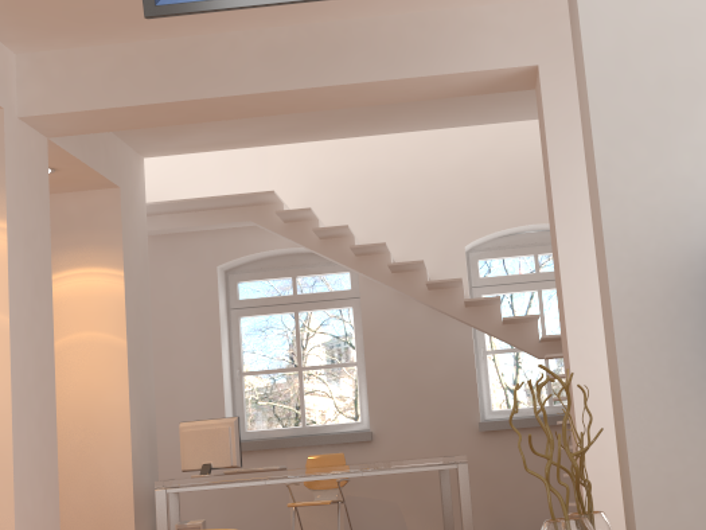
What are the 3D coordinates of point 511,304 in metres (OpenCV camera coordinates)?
(1.71, 0.43, 12.82)

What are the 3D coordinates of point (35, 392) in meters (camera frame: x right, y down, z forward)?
(-1.89, 0.75, 7.20)

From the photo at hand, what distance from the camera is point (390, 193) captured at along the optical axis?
1100cm

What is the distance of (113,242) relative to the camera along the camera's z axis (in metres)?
9.22

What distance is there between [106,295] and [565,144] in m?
3.97

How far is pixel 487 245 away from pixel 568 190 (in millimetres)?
4345

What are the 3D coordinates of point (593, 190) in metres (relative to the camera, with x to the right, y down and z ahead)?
(0.92, -0.29, 4.53)

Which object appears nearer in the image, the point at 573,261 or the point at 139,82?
the point at 573,261

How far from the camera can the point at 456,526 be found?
1050 centimetres

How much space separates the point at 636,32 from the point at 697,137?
461 mm

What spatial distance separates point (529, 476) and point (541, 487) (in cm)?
14

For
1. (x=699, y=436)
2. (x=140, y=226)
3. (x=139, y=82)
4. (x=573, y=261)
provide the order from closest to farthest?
(x=699, y=436)
(x=573, y=261)
(x=139, y=82)
(x=140, y=226)

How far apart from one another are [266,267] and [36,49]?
4452 mm

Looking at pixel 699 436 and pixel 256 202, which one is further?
pixel 256 202

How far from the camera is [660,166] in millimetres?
4351

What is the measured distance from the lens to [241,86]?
7.16 meters

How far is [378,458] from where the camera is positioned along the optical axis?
10.7m

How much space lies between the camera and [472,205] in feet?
35.7

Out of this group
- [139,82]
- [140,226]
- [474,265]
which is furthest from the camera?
[474,265]

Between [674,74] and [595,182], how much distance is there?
1.63 ft

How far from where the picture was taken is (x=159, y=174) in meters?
11.3

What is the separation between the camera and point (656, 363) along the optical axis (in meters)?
4.25

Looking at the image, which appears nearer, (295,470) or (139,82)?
(139,82)
